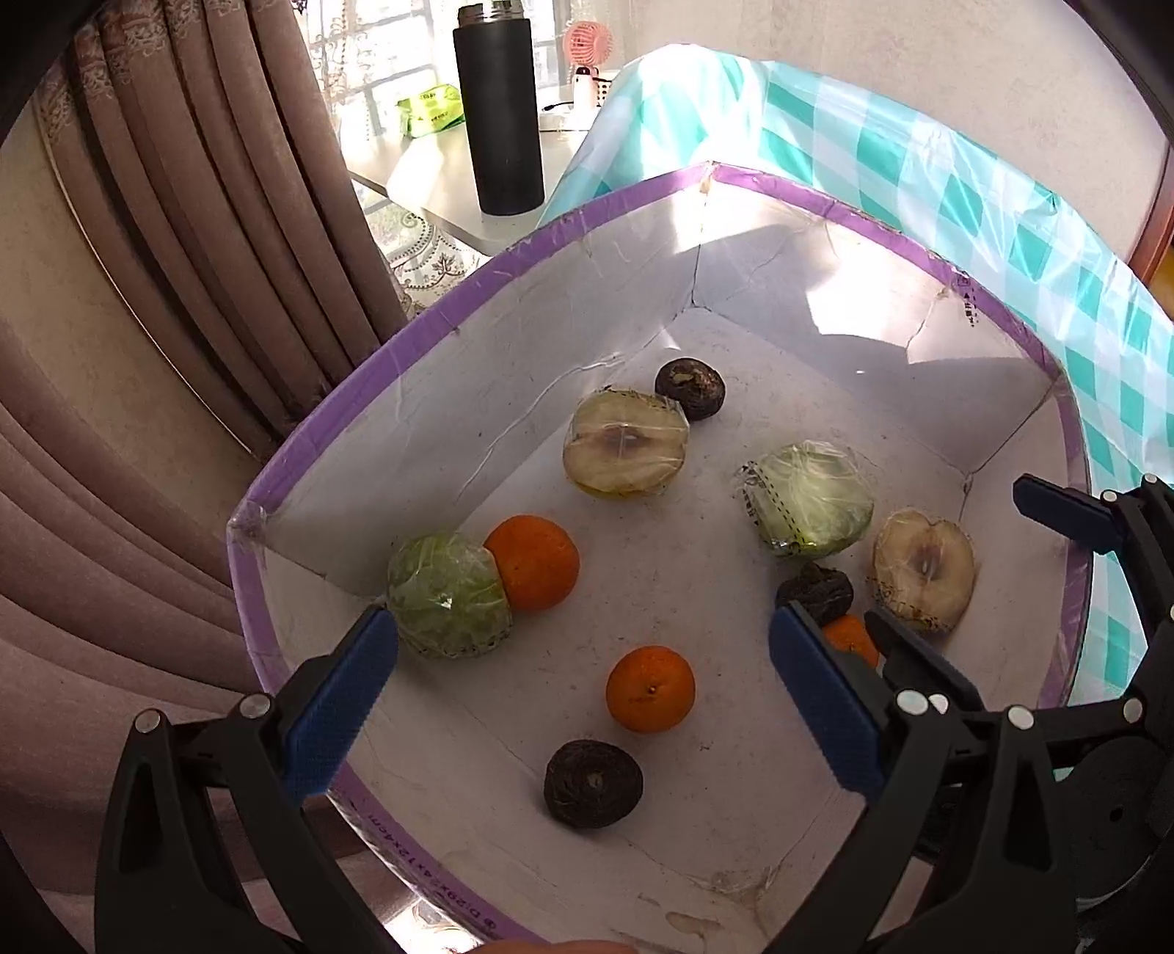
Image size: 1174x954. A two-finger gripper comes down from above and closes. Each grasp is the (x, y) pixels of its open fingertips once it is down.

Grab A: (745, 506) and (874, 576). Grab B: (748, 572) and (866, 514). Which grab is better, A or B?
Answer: B

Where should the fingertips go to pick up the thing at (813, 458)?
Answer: [[770, 444], [833, 591]]

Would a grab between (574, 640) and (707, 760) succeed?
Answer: Yes

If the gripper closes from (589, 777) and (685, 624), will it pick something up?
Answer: No

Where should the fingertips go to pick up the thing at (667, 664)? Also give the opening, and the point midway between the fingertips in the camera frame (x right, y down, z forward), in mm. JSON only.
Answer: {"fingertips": [[618, 636], [679, 746]], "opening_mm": 59, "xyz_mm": [28, 93, 185]}

